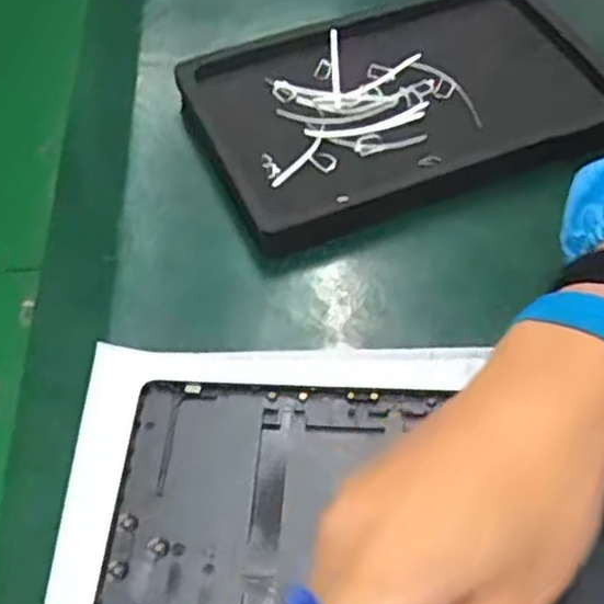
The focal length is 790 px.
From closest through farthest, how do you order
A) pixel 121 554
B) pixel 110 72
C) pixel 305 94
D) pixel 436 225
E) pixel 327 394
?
pixel 121 554, pixel 327 394, pixel 436 225, pixel 305 94, pixel 110 72

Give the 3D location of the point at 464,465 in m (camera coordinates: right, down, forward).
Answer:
(0.054, 0.054, 0.257)

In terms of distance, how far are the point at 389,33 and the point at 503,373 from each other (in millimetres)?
286

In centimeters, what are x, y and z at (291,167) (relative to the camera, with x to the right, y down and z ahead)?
(-0.6, -7.5, 44.2)

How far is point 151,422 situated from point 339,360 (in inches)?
3.63

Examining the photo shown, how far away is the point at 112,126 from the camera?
50.0 centimetres

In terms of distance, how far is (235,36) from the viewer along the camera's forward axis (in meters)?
0.532

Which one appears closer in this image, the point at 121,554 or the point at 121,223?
the point at 121,554

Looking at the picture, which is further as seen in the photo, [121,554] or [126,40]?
[126,40]

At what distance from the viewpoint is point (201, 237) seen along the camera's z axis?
0.439m

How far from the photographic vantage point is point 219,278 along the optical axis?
419 mm

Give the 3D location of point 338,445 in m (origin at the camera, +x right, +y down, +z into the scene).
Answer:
(0.016, 0.065, 0.355)

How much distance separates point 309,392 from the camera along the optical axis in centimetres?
36.7

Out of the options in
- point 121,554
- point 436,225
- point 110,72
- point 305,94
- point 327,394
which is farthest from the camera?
point 110,72

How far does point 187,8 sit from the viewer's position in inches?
21.75

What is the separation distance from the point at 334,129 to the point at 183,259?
0.386 feet

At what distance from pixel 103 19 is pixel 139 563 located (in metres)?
0.392

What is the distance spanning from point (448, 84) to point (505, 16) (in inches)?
2.96

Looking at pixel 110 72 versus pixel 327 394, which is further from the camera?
pixel 110 72

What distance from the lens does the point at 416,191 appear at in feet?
1.369

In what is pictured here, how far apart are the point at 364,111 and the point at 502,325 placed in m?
0.161

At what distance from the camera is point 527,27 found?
0.499 metres

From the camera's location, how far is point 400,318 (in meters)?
0.394
